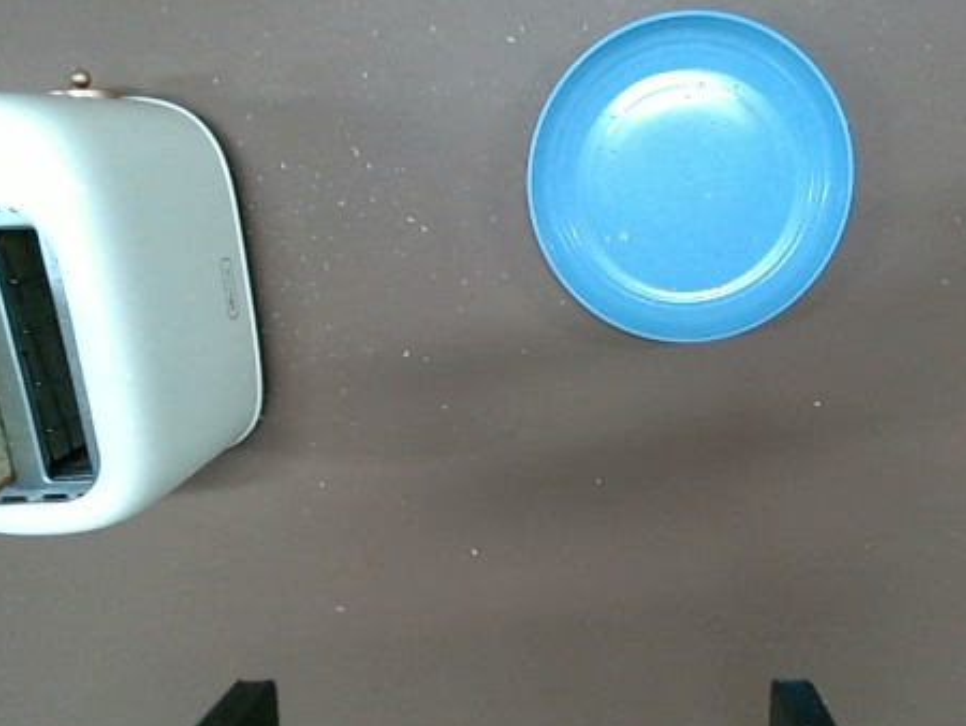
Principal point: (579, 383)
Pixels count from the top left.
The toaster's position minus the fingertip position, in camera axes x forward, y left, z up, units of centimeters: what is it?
(22.5, 22.5, 14.8)
